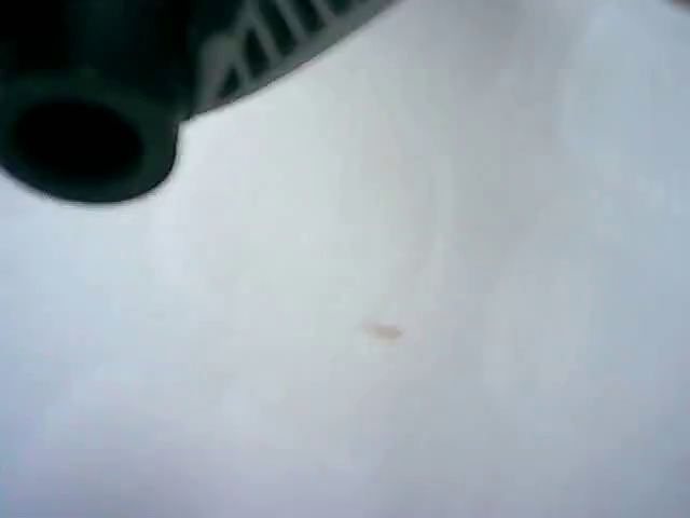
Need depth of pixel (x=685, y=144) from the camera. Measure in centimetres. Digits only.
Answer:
20.1
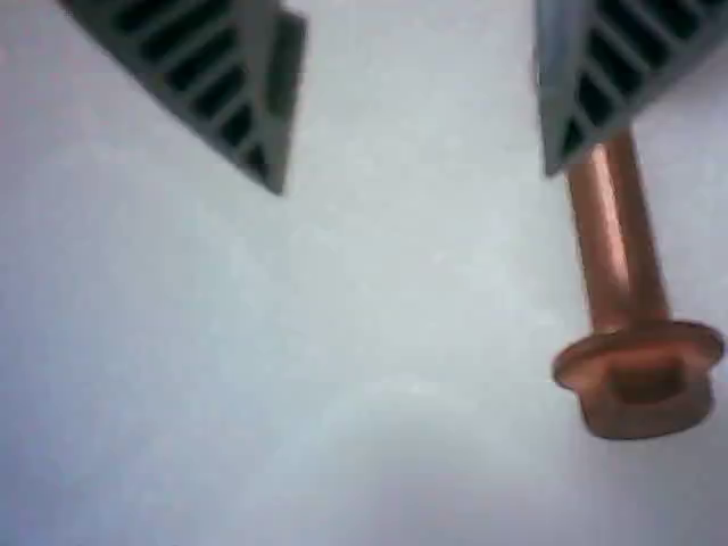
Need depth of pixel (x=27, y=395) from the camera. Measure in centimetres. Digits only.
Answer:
15.9
